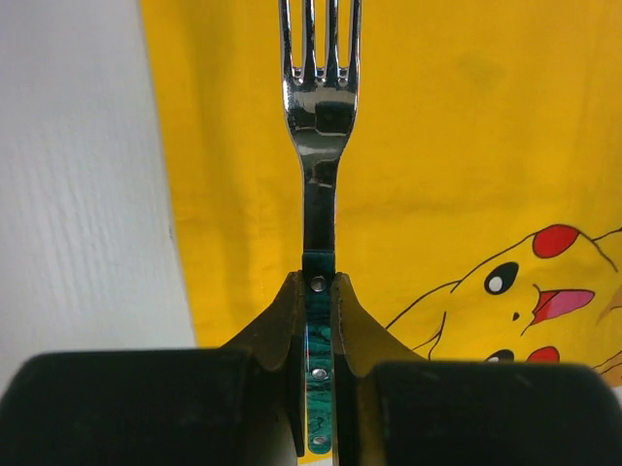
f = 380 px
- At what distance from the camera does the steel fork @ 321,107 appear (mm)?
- The camera is 112 millimetres from the steel fork @ 321,107.
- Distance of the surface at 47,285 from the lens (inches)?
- Close to 7.9 inches.
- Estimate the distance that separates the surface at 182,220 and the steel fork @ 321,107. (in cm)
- Roughly 12.1 centimetres in a straight line.
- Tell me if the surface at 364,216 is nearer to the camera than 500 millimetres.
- Yep
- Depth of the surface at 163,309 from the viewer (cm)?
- Close to 22.0 centimetres.
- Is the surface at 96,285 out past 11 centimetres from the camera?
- Yep
